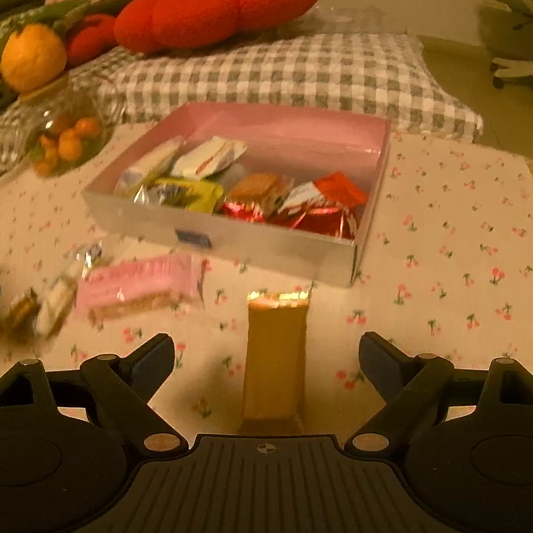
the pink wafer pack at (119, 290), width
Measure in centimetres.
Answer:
~3.8 centimetres
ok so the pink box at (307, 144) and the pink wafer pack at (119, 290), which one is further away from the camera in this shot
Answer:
the pink box
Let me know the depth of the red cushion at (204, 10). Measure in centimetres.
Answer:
~41.5 centimetres
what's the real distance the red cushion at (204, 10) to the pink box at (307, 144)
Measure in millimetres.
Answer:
~259 millimetres
